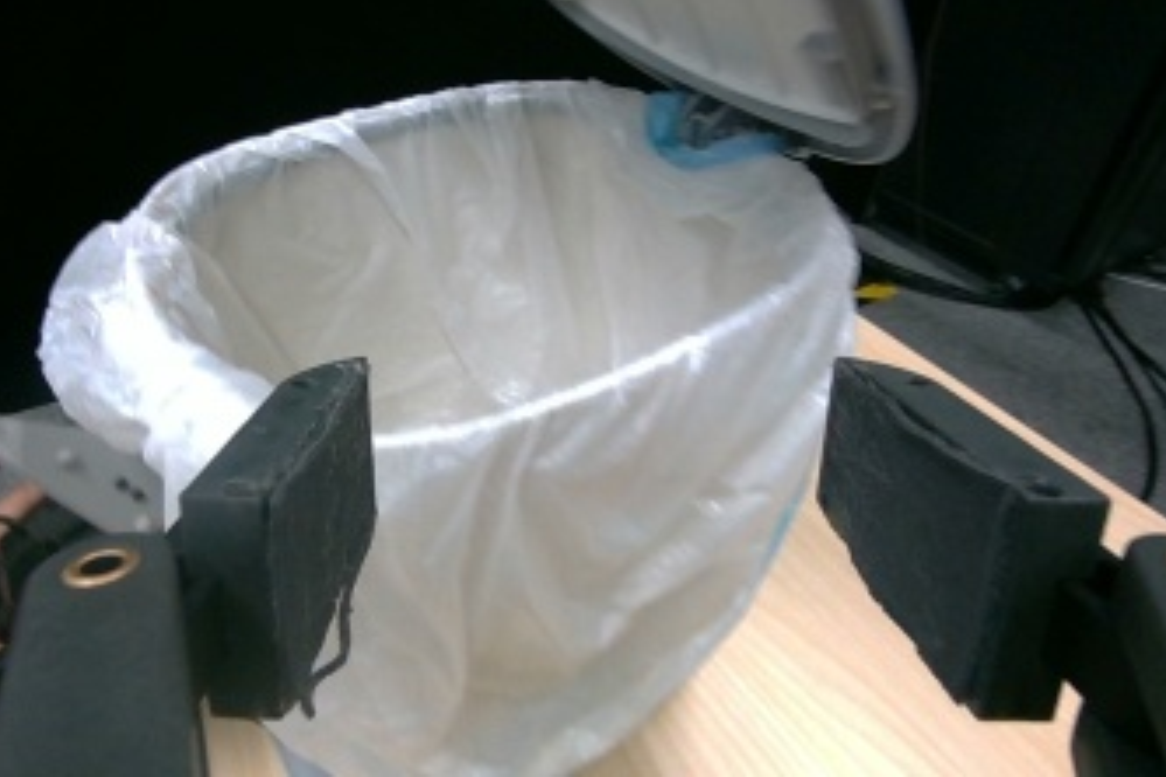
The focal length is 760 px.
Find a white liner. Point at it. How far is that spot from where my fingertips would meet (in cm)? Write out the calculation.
Where the fingertips would meet: pixel (591, 400), depth ≈ 11.2 cm
White liner: pixel (526, 463), depth ≈ 17.5 cm
Ahead = object depth - fingertip depth = 17.5 - 11.2 = 6.3 cm
Right of the fingertips ≈ -1.0 cm
Down from the fingertips ≈ 1.8 cm
Straight-line distance = √(ahead² + right² + down²) = √(6.3² + (-1.0)² + 1.8²) = 6.6 cm
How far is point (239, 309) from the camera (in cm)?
26.7
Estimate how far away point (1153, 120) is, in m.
1.328
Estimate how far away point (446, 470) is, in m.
0.167
